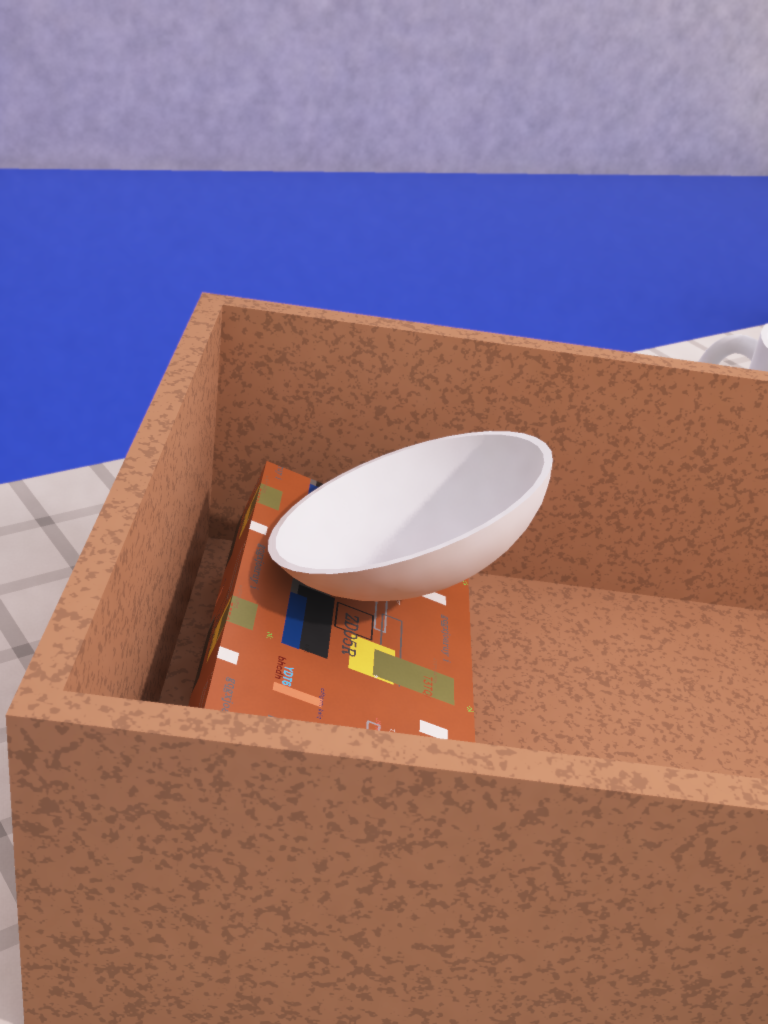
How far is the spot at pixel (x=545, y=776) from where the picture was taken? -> 26.6 cm
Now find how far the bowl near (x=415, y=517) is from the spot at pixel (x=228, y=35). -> 319.5 cm
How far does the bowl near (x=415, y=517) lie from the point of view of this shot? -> 45.6 cm
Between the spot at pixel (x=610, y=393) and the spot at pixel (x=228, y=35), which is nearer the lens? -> the spot at pixel (x=610, y=393)
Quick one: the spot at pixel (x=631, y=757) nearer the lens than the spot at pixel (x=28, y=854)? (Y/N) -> N
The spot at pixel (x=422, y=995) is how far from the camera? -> 30.9 cm
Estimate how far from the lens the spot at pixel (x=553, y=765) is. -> 26.9 cm
